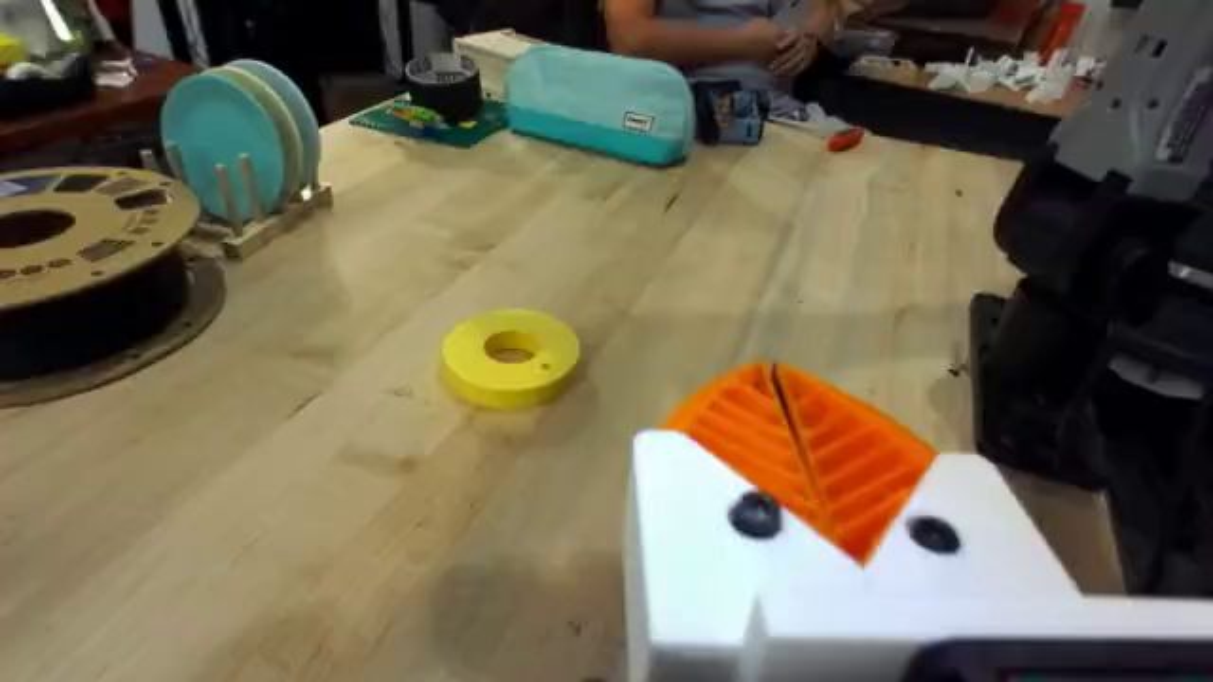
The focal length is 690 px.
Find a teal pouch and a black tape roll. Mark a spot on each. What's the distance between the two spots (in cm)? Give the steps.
Teal pouch: pixel (603, 103), depth ≈ 76.4 cm
Black tape roll: pixel (444, 74), depth ≈ 81.2 cm
Difference across the image ≈ 19.4 cm
Depth difference = 81.2 - 76.4 = 4.8 cm
Distance = √(difference across the image² + depth difference²) = √(19.4² + 4.8²) = 20.0 cm
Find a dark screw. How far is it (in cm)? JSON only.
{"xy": [755, 520], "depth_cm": 10.9}
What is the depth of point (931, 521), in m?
0.112
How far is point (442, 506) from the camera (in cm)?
36.2
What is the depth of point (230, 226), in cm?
57.1
